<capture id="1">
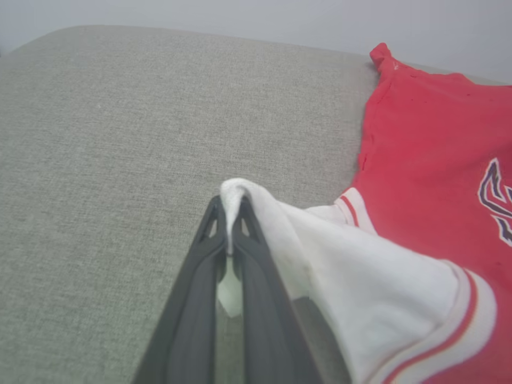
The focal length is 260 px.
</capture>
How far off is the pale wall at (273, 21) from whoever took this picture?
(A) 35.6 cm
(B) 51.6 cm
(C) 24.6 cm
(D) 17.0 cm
(B) 51.6 cm
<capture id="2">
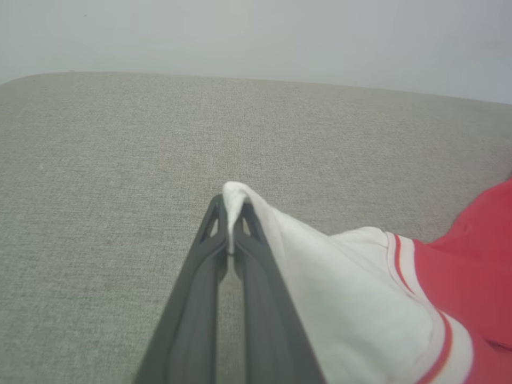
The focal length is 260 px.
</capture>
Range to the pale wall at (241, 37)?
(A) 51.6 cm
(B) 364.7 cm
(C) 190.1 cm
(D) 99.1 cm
(A) 51.6 cm
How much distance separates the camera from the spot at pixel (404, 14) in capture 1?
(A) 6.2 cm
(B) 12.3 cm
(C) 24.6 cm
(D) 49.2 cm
(D) 49.2 cm
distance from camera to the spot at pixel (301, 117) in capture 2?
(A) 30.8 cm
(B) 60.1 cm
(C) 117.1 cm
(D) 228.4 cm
(A) 30.8 cm
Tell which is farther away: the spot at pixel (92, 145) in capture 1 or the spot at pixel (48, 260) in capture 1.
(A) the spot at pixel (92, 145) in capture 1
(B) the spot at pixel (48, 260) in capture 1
(A) the spot at pixel (92, 145) in capture 1
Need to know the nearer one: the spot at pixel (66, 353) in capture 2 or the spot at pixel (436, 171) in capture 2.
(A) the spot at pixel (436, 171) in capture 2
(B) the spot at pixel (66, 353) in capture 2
(B) the spot at pixel (66, 353) in capture 2
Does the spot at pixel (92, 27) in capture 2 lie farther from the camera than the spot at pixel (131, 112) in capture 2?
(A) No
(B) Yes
(B) Yes
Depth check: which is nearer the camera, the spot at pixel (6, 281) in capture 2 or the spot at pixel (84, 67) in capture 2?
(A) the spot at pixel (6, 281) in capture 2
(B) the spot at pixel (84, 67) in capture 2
(A) the spot at pixel (6, 281) in capture 2
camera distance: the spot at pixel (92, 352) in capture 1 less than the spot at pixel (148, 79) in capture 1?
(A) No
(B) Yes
(B) Yes
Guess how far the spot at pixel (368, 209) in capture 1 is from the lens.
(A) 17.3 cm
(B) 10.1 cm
(A) 17.3 cm
